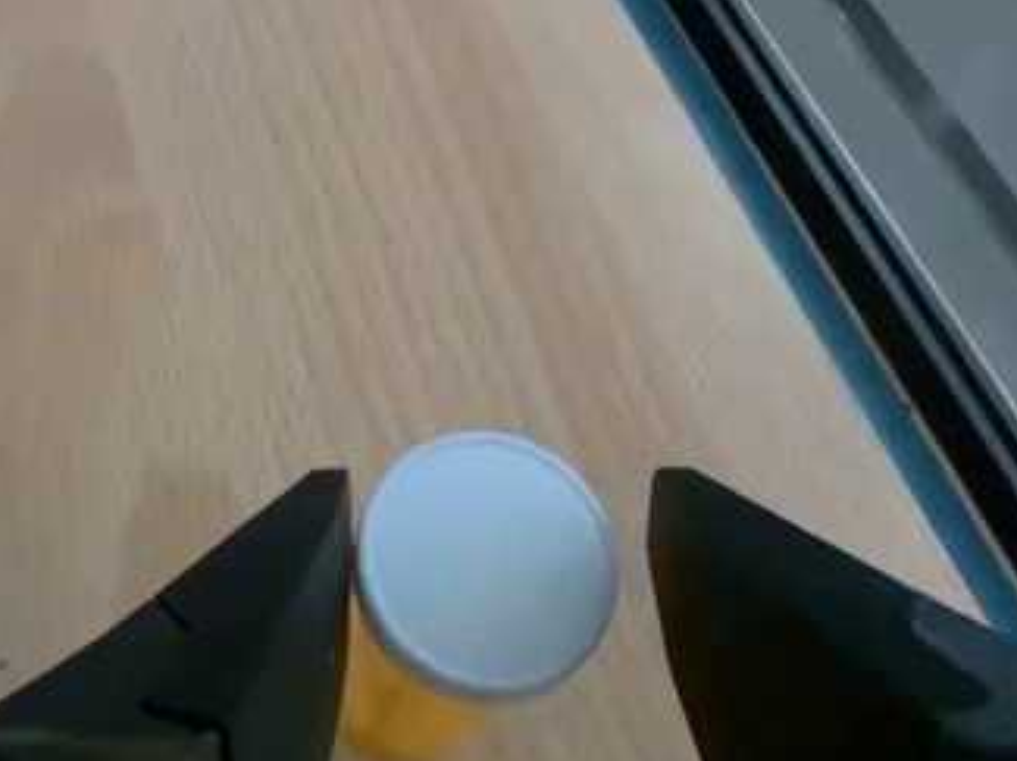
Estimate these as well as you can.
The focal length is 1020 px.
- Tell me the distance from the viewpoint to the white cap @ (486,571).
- About 97 millimeters from the camera.
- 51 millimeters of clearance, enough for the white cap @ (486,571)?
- yes
